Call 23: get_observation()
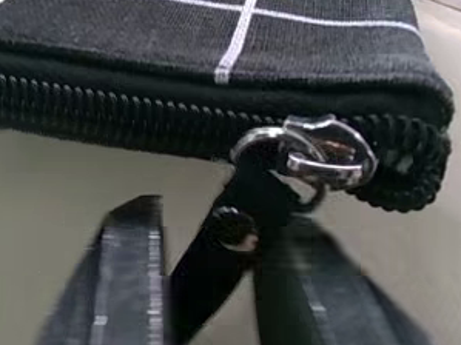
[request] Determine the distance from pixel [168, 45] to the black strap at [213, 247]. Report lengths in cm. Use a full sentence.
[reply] Pixel [168, 45] and the black strap at [213, 247] sit about 3.2 cm from each other.
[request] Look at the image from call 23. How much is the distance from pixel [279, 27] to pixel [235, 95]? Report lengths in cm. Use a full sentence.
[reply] The segment joining pixel [279, 27] and pixel [235, 95] has a length of 2.9 cm.
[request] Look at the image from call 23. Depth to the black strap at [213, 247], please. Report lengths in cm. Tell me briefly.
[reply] The black strap at [213, 247] sits 8.7 cm from the camera.
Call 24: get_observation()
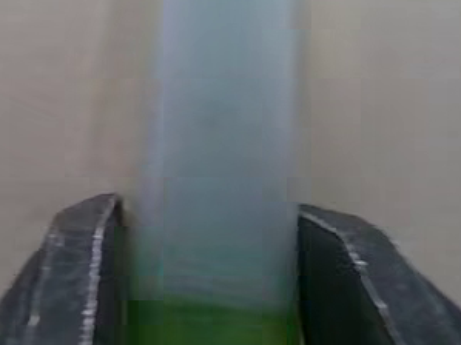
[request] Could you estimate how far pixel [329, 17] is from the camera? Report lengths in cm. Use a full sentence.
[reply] From where the picture was taken, pixel [329, 17] is about 11.8 cm away.
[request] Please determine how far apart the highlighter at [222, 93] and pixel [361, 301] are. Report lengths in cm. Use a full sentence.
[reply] Pixel [361, 301] lies at a distance from the highlighter at [222, 93] of about 3.8 cm.
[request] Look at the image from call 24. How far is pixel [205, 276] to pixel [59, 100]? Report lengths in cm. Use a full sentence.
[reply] Pixel [59, 100] lies at a distance from pixel [205, 276] of about 4.4 cm.
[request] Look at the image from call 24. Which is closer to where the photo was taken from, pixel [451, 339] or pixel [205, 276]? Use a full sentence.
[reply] Pixel [451, 339] and pixel [205, 276] differ in depth, and the closer of them is pixel [451, 339].
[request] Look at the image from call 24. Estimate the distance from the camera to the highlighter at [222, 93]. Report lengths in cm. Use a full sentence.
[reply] Along the camera's viewing axis, the highlighter at [222, 93] is 9.6 cm out.
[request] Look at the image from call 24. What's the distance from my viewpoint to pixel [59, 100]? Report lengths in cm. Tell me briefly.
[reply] The z-distance from the camera to pixel [59, 100] is 10.8 cm.
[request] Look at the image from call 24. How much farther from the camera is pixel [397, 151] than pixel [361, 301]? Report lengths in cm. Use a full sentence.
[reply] The depth gap between pixel [361, 301] and the farther pixel [397, 151] is 4.0 cm.
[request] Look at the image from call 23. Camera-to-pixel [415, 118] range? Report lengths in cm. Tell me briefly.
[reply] The camera is separated from pixel [415, 118] by 8.5 cm.
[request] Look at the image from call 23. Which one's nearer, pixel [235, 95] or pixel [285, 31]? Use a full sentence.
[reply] In the depth comparison of pixel [235, 95] and pixel [285, 31], the closer one is pixel [235, 95].
